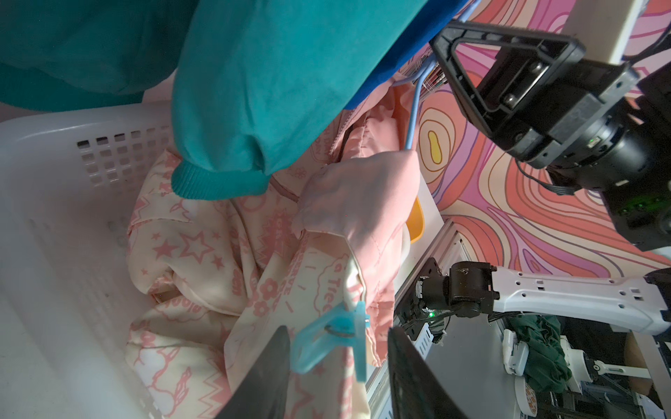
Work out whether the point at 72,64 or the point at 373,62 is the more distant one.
That's the point at 72,64.

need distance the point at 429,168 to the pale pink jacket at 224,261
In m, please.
I get 0.675m.

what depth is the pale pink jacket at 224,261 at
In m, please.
Approximately 0.192m.

